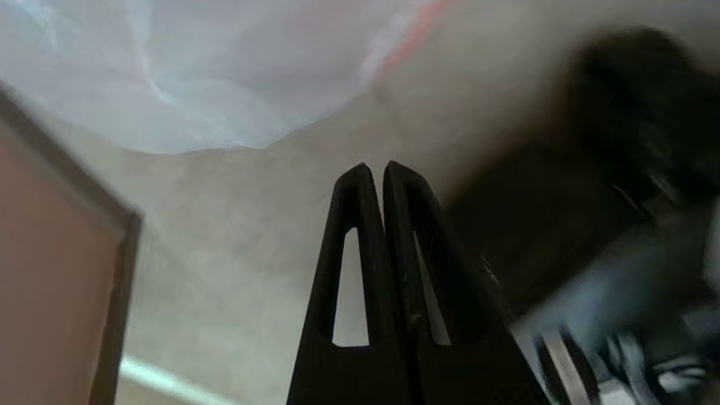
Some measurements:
Query: Find the depth of point (299, 208).
Result: 65.4 cm.
Query: Compare the depth of point (42, 140) and point (174, 267). Which is farther?
Result: Point (174, 267).
Query: Please report the distance between the lens and point (95, 212).
Result: 54.6 cm.
Query: What is the distance between point (529, 99) and point (160, 238), measured point to point?
Result: 45.3 cm.
